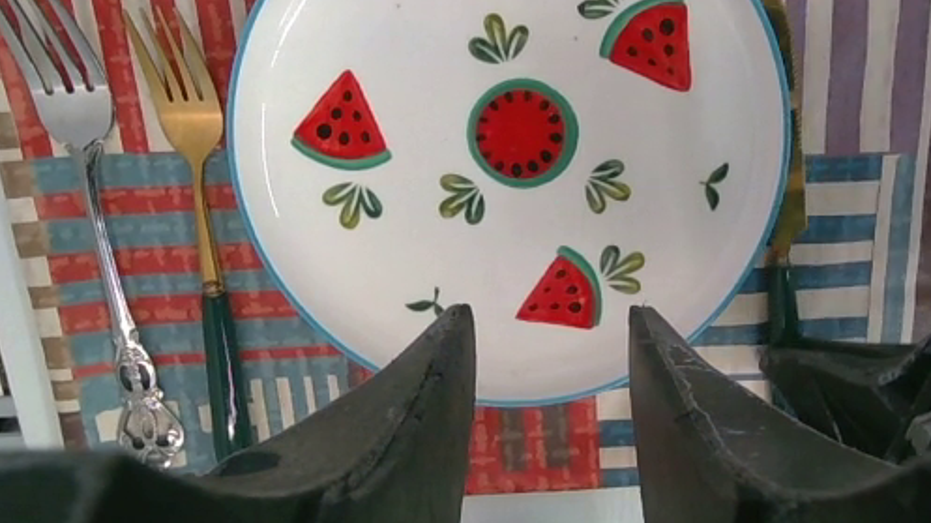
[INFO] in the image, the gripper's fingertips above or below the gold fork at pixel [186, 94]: Below.
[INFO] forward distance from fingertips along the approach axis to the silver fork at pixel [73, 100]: 12.9 cm.
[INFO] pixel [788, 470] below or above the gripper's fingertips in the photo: Below.
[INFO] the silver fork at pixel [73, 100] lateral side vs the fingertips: Left.
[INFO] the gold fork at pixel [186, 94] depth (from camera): 27.3 cm.
